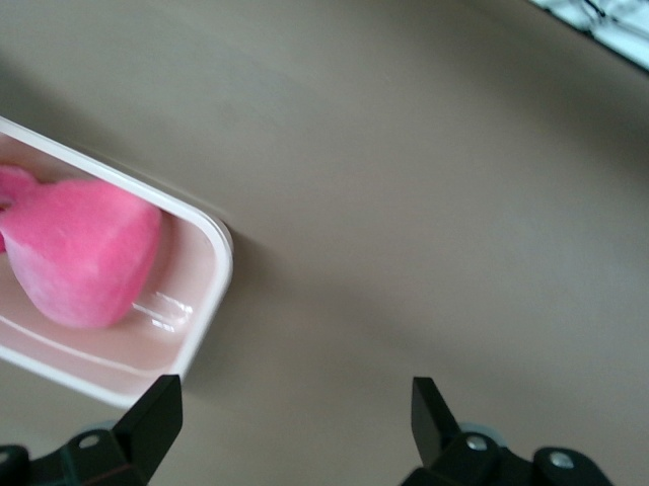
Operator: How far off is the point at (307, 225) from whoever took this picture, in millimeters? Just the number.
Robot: 546
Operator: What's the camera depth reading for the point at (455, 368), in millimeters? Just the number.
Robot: 582
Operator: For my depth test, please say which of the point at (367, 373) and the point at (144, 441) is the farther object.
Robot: point at (367, 373)
